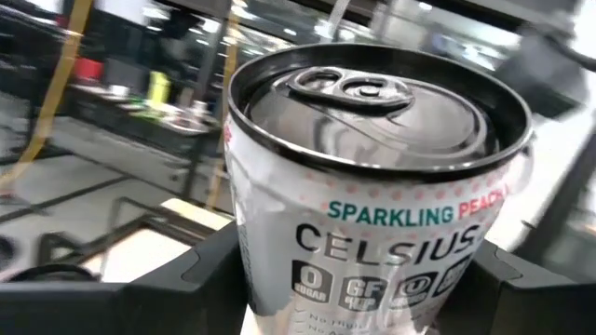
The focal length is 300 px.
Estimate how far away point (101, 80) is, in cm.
245.7
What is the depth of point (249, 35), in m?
2.865
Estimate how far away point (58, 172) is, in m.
2.533
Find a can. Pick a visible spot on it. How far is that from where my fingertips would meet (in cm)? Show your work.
Where the fingertips would meet: at (328, 223), depth ≈ 11.0 cm
Can: at (377, 134), depth ≈ 6.0 cm
Ahead = object depth - fingertip depth = 6.0 - 11.0 = -5.0 cm
Right of the fingertips ≈ 0.5 cm
Down from the fingertips ≈ -2.6 cm
Total distance = √(ahead² + right² + down²) = √((-5.0)² + 0.5² + (-2.6)²) = 5.7 cm
